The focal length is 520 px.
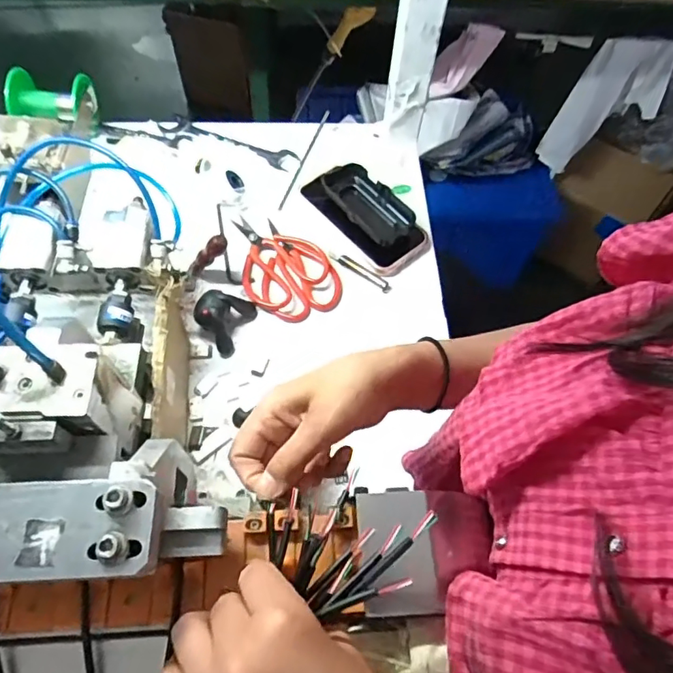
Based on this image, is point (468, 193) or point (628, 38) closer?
point (628, 38)

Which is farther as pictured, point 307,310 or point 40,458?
point 307,310

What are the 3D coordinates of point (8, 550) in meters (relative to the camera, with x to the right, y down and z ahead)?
(-0.140, 0.091, 0.228)

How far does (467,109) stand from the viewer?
87.1 centimetres

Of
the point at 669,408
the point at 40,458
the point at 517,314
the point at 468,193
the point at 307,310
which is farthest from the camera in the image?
the point at 517,314

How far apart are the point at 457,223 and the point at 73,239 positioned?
0.804 m

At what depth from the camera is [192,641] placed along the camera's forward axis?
234 millimetres

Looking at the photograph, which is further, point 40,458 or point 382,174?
point 382,174

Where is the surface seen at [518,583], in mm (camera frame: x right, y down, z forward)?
(91, 122, 264)

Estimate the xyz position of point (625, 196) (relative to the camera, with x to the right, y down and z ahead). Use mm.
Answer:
(617, -301, 1095)

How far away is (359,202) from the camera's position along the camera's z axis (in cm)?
57.9

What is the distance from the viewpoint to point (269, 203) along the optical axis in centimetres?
58.0

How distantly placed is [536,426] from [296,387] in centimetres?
14.1

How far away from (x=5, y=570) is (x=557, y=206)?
1.139 metres

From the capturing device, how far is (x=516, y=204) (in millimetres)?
1087

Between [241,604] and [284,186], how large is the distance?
1.495 feet

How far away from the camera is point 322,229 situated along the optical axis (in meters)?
0.558

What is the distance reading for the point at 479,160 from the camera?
1004mm

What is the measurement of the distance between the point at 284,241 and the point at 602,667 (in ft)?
1.464

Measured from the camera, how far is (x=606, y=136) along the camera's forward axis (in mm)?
1092

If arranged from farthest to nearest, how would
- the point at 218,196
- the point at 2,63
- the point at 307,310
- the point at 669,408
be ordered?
the point at 2,63 > the point at 218,196 > the point at 307,310 > the point at 669,408

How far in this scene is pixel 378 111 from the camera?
99.3cm

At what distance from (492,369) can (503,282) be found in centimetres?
96.5
